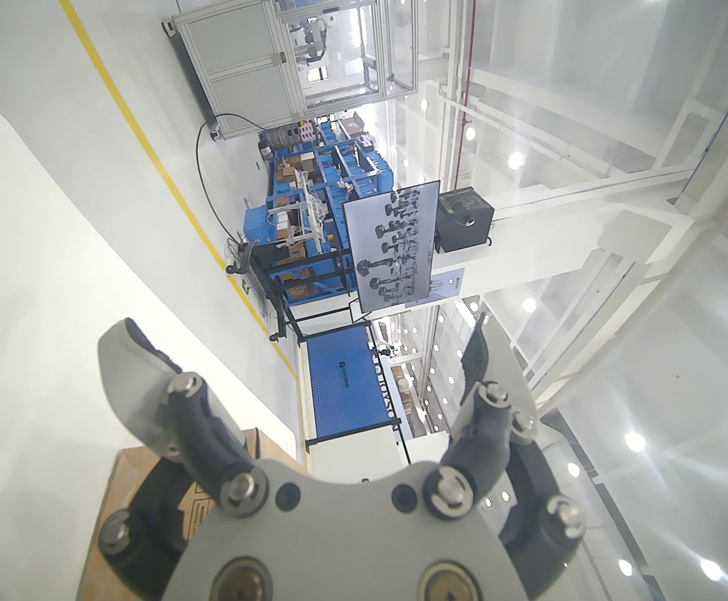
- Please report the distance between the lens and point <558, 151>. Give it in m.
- 3.924 m.
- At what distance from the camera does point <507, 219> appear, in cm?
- 369.5 cm.
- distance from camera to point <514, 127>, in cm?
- 430.7 cm.
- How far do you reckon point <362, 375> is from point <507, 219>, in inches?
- 114.7 in.
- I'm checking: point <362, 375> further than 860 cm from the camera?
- Nope.
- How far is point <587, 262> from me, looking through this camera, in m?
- 4.139 m.
